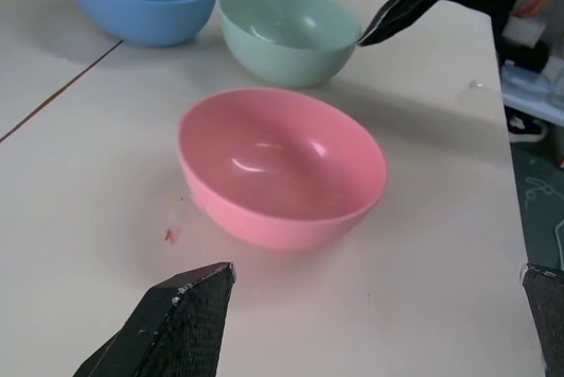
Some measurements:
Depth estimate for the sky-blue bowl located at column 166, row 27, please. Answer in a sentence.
Measured from the camera, the sky-blue bowl located at column 166, row 27 is 348 mm away.
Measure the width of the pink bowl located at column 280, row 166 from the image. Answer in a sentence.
The pink bowl located at column 280, row 166 measures 122 mm across.
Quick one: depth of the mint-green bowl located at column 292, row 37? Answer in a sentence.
The mint-green bowl located at column 292, row 37 is at a depth of 409 mm.
